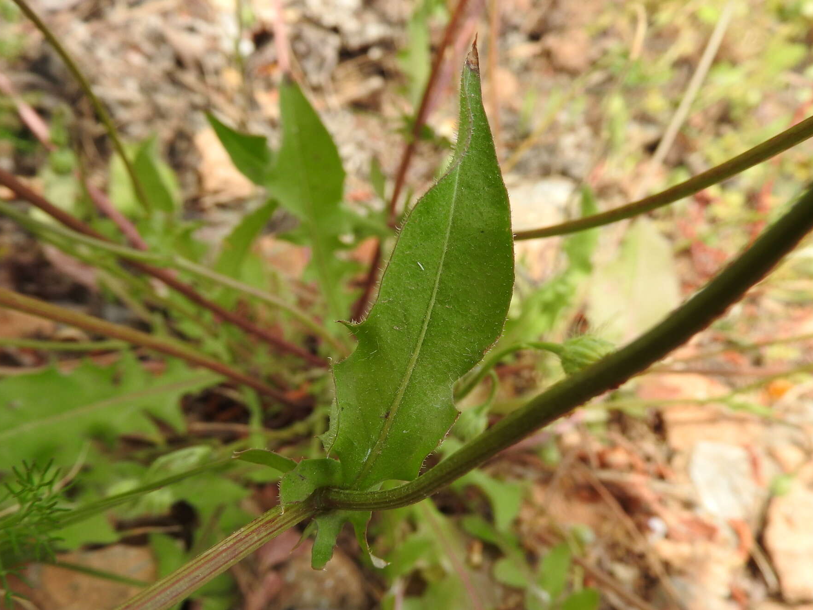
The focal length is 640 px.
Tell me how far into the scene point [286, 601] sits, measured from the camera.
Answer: 14.7 cm
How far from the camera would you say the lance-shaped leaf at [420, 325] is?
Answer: 7.3 cm
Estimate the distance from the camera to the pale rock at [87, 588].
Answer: 13.4 cm
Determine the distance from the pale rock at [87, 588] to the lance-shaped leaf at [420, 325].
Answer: 10.5 cm
